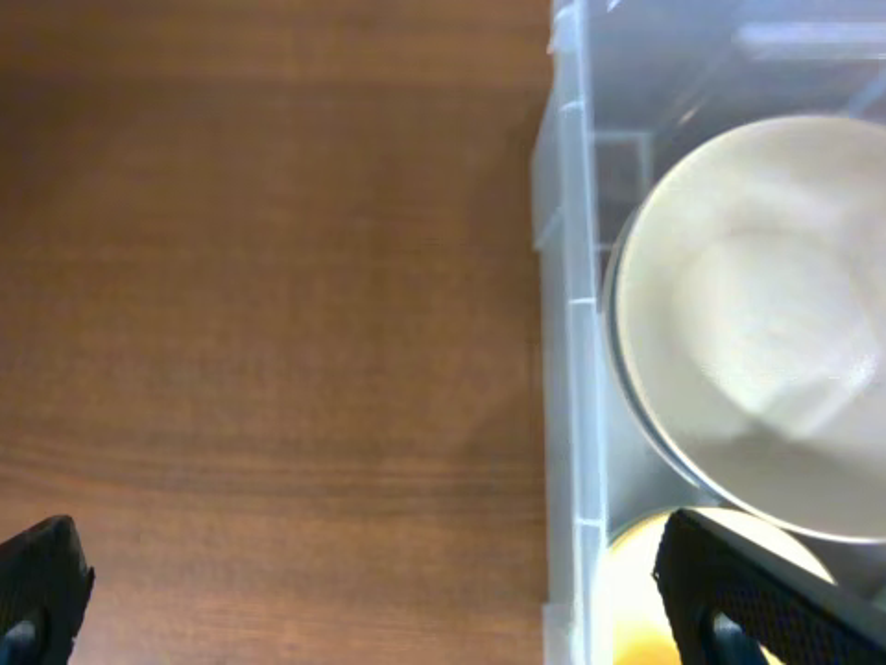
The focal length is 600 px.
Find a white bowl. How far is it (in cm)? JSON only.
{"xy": [789, 302], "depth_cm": 33.4}
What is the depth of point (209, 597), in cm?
34.1
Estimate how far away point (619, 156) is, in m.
0.377
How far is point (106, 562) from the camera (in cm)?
34.6
